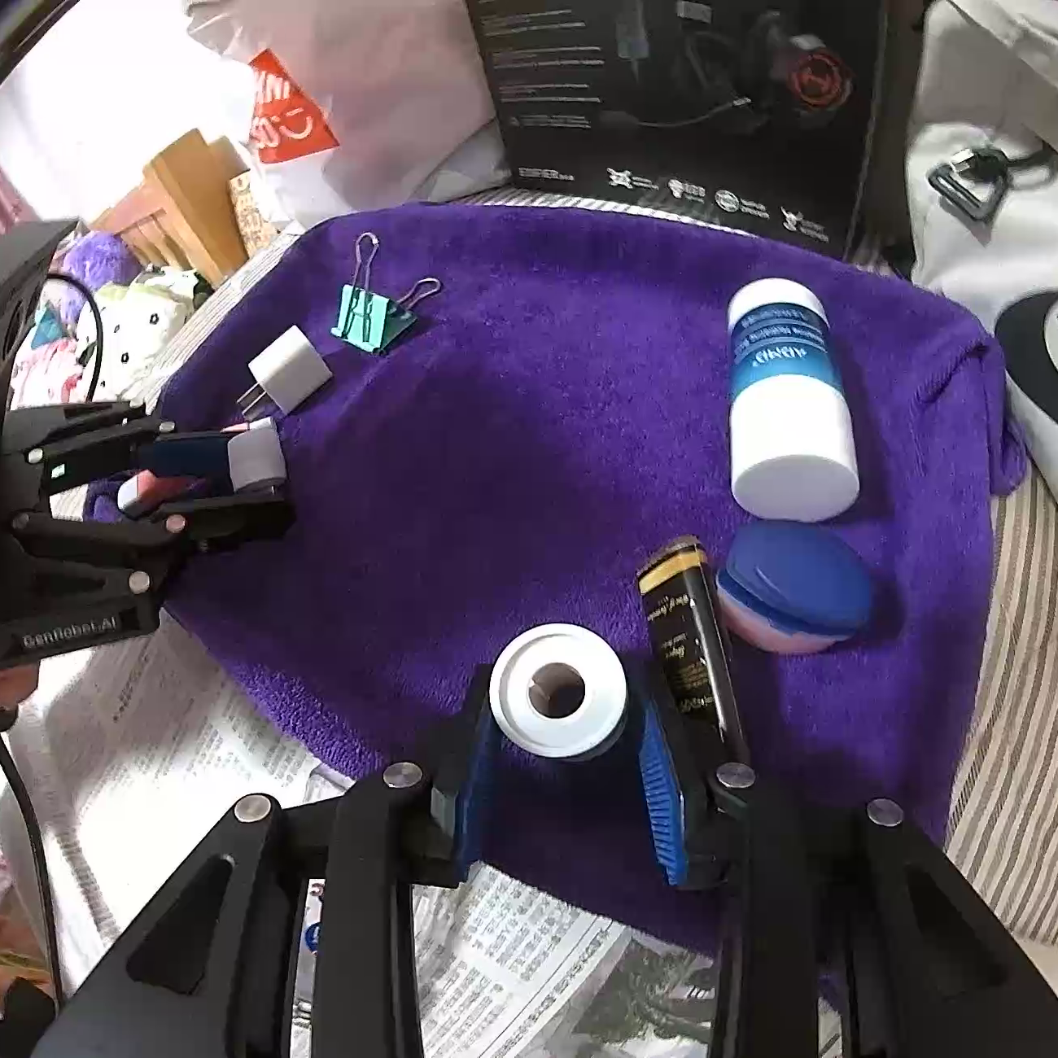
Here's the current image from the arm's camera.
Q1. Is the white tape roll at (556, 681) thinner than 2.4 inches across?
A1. Yes.

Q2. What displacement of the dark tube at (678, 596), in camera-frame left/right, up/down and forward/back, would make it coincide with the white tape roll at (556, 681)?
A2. 1.1 inches to the left, 0.7 inches down, 0.4 inches back.

